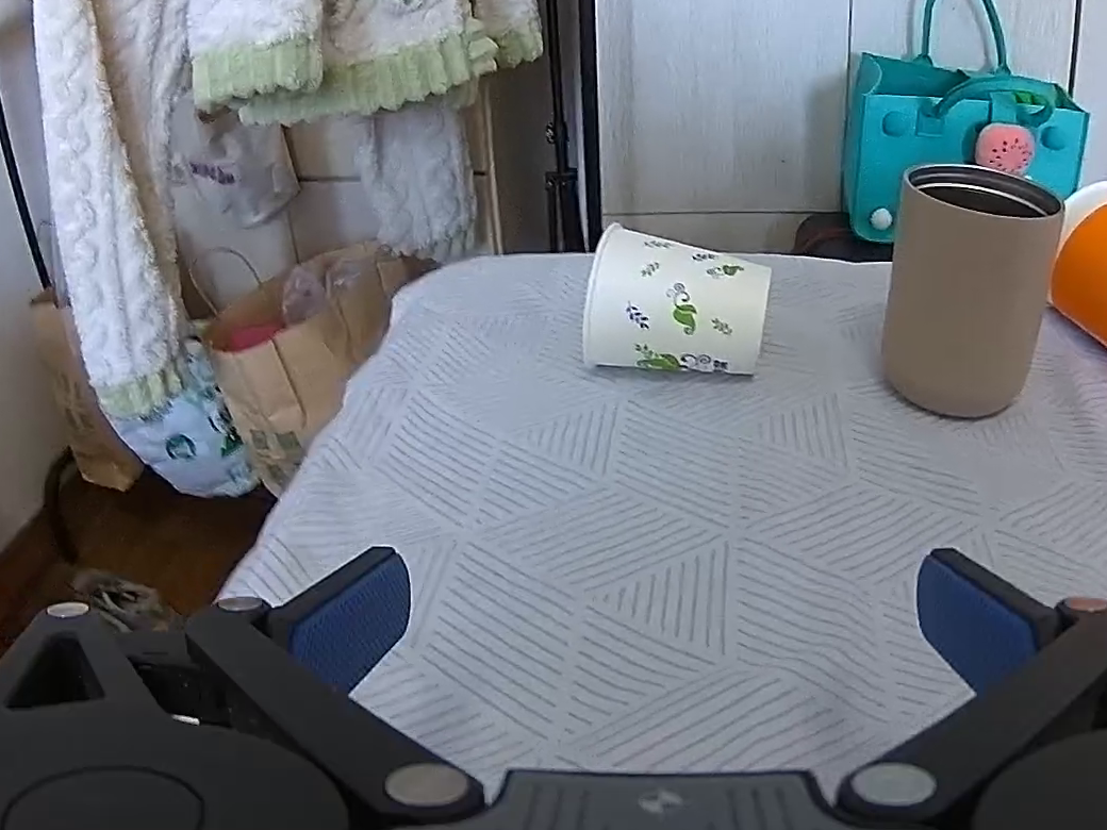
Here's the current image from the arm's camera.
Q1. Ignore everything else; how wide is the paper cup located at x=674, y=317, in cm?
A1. I'd estimate 8.1 centimetres.

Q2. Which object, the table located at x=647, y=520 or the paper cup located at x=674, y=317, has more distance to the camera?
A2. The farther one is the paper cup.

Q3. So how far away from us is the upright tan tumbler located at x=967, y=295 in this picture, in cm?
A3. I'd estimate 31.6 centimetres.

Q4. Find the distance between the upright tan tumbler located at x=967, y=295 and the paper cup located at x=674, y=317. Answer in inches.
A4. Estimated: 5.1 inches.

